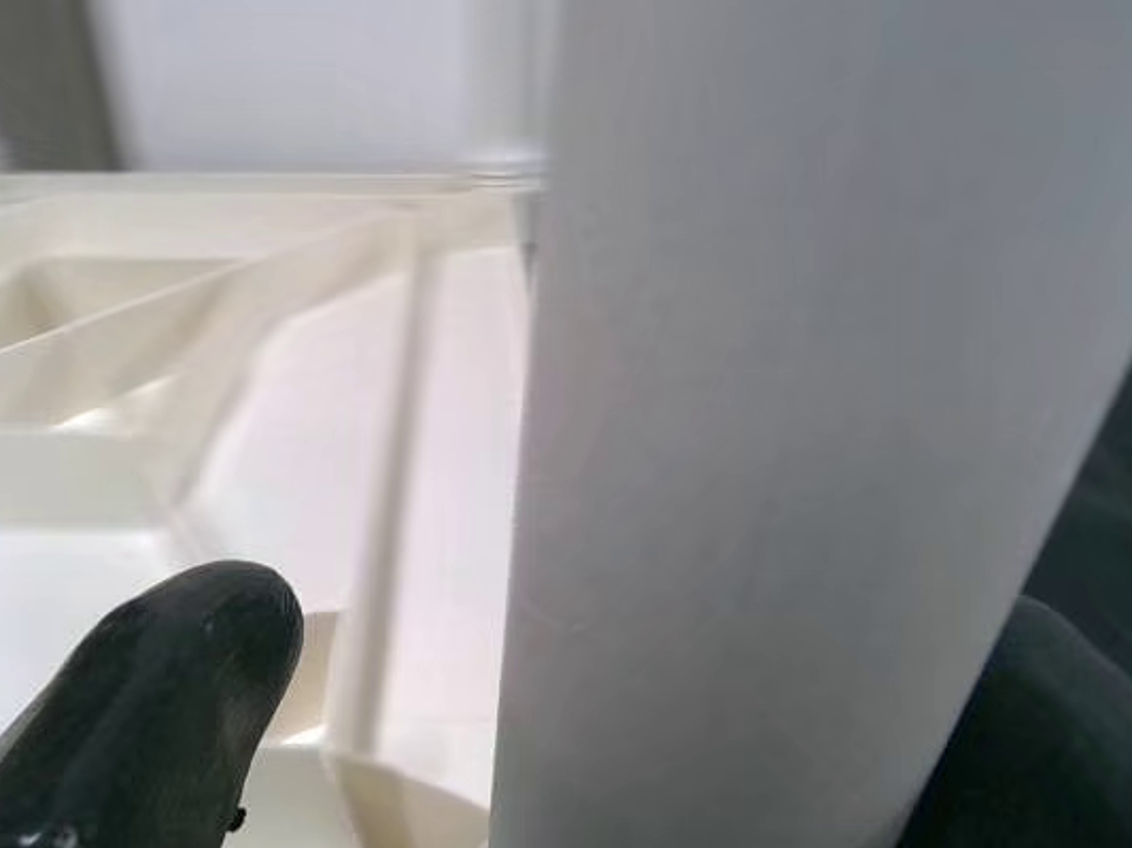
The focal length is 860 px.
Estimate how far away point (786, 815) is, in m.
0.061
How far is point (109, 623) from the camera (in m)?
0.074
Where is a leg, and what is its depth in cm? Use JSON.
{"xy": [791, 487], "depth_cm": 5.1}
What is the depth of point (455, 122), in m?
0.465
